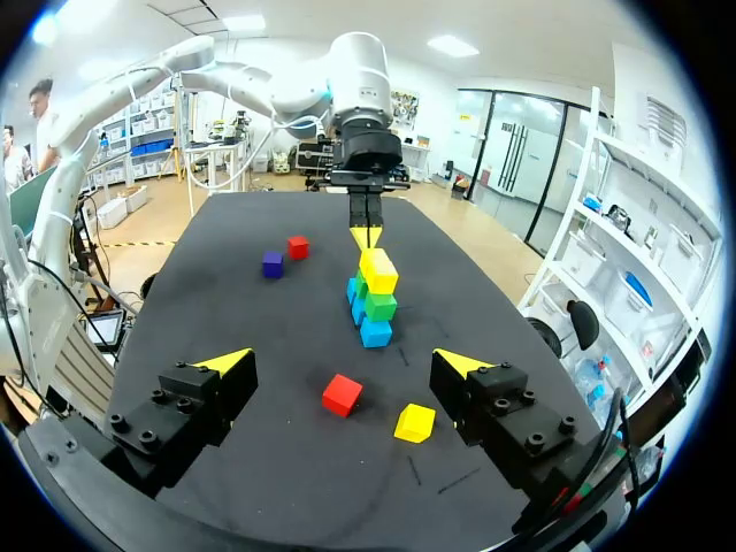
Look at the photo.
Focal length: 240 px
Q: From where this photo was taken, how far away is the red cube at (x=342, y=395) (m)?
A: 0.213 m
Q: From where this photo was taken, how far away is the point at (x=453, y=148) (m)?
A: 4.310 m
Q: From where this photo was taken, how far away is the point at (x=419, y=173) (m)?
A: 4.475 m
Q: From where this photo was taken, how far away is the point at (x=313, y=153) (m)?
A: 3.389 m
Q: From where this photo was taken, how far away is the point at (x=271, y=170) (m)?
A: 3.701 m
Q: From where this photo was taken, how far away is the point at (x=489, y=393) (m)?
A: 0.060 m
